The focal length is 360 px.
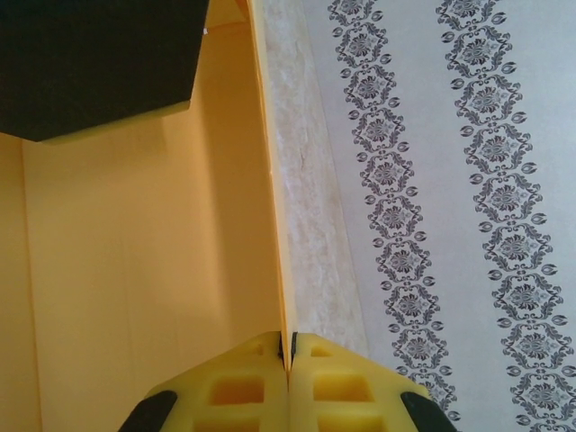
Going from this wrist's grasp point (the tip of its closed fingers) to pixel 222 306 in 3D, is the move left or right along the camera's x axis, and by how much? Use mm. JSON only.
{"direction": "left", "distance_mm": 27}

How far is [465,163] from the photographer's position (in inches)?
17.10

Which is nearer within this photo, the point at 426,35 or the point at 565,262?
the point at 565,262

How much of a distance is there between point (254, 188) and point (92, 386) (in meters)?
0.104

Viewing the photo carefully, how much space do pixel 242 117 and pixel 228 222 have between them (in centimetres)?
4.3

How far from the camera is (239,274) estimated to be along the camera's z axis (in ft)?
0.469

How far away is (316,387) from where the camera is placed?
0.069 meters

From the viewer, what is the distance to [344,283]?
45.4cm

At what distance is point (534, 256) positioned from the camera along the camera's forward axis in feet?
1.344

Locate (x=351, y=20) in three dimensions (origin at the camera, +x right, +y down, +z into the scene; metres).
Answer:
(0.087, -0.273, 0.481)

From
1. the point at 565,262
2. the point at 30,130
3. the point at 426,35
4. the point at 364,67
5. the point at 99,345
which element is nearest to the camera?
the point at 30,130

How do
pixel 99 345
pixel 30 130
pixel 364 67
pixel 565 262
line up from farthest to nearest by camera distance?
pixel 364 67 > pixel 565 262 > pixel 99 345 > pixel 30 130

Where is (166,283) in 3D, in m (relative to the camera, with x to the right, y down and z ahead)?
(-0.049, 0.026, 0.144)

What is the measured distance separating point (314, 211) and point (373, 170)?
12.6cm

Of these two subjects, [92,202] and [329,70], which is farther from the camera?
[329,70]

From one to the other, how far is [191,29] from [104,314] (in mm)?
123

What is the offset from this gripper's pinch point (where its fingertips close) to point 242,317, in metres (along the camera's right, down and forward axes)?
(-0.019, 0.004, 0.049)

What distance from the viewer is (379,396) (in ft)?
0.203

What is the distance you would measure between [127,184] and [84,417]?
0.096m

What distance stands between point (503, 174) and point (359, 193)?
0.573 ft

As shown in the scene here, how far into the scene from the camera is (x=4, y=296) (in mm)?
132

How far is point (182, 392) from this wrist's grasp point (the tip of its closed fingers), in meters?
0.036

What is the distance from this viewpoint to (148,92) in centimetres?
7.5

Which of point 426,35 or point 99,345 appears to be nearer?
point 99,345

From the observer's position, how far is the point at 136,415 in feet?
0.185

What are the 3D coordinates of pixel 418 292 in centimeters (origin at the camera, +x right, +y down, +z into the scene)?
(17.1, 9.5, 46.6)

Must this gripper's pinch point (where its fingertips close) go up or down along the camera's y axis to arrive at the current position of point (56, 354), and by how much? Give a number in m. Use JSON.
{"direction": "down", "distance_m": 0.019}
